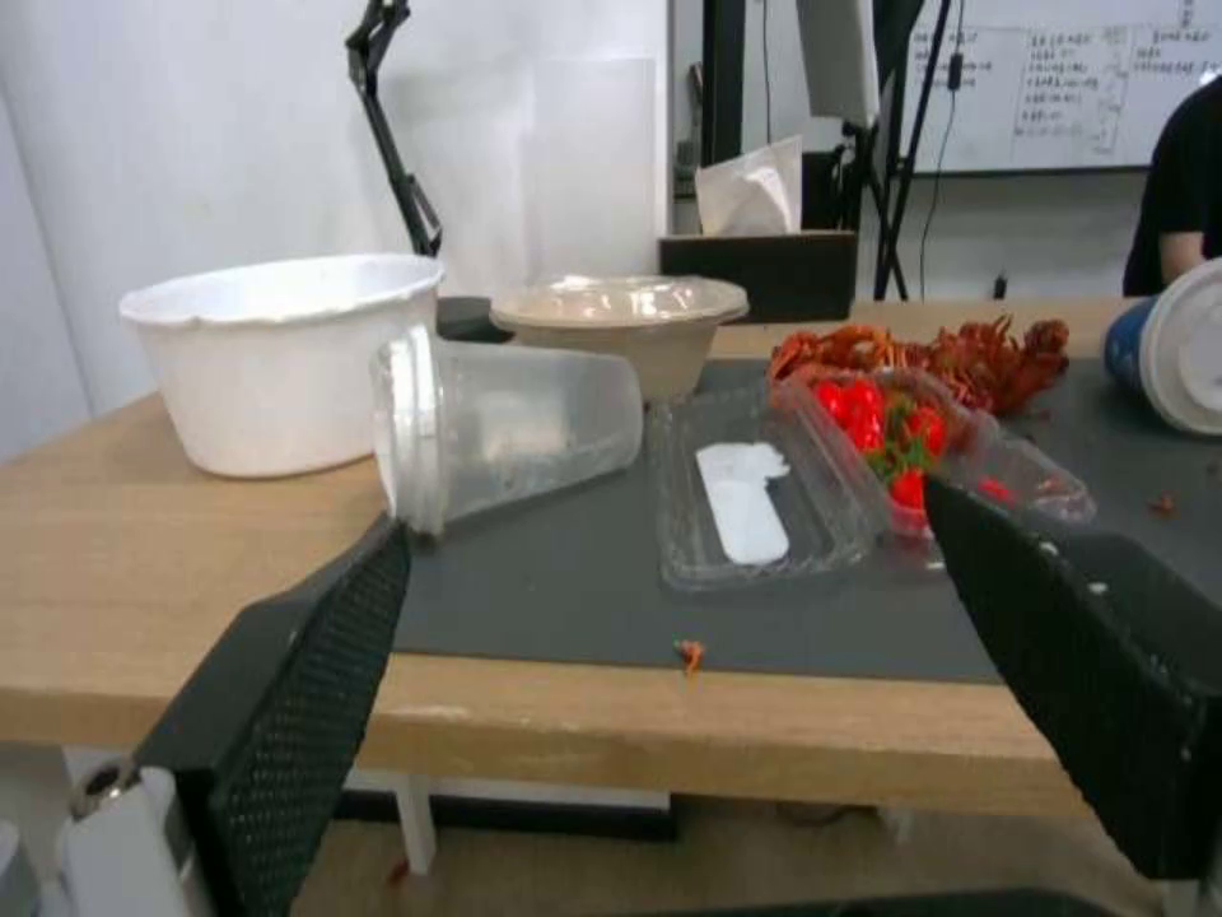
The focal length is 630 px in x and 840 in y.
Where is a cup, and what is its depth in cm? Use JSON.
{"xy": [481, 424], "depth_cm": 34.4}
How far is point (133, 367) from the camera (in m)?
0.951
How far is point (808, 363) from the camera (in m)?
0.500
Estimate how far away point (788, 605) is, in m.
0.295
